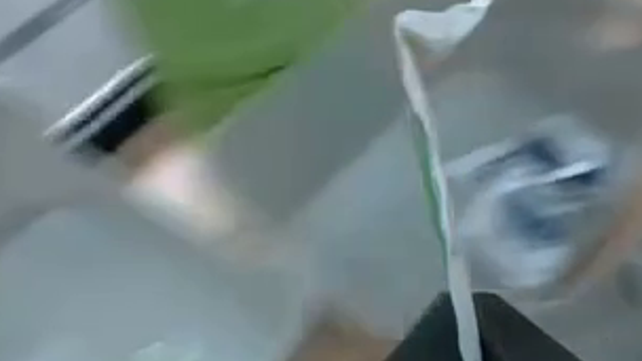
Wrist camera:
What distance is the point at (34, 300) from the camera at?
33.7 centimeters.
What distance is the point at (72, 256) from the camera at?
35.0 centimeters.
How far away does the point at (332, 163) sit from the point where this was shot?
34.8 centimeters.
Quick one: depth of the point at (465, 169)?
34.2 centimeters.
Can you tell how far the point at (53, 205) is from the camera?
36.3 centimeters.
